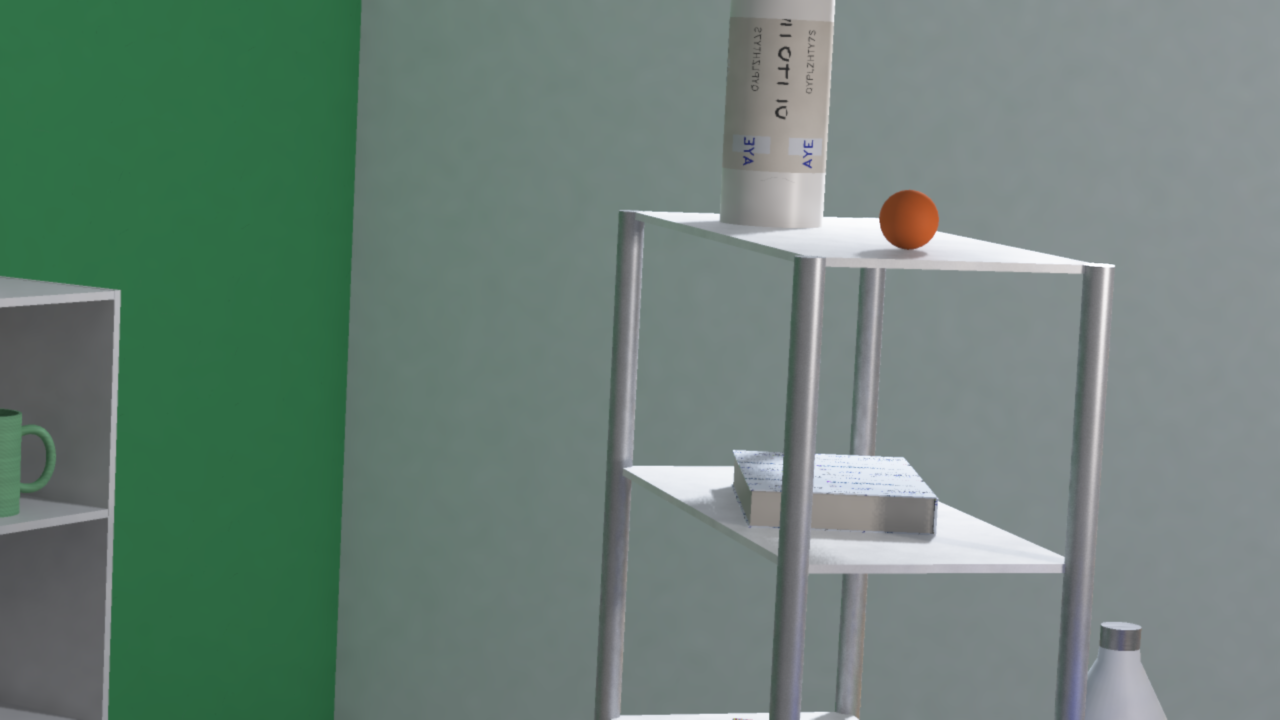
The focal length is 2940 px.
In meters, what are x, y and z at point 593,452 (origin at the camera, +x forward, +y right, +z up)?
(5.477, -0.087, -0.172)

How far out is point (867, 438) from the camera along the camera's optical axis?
230.7 centimetres

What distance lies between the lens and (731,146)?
7.024 ft

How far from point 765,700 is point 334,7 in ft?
5.111

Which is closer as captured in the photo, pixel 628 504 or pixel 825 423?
pixel 628 504

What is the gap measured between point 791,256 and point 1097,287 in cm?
20.0

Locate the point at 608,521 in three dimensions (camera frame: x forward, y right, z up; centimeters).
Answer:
(226.1, -2.4, -12.4)

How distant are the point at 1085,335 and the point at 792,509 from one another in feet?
0.742

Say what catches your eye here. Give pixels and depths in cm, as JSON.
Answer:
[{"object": "ball", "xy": [908, 219], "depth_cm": 193.9}]

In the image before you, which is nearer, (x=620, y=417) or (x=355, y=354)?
(x=620, y=417)

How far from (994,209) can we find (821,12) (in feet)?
9.574

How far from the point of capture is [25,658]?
3.156 meters

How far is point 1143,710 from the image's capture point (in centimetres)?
216.2

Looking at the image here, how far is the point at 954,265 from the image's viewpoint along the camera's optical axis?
73.91 inches

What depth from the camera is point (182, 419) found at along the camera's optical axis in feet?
17.642

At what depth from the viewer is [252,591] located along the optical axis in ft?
18.364

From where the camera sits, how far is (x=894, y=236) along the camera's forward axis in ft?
6.385
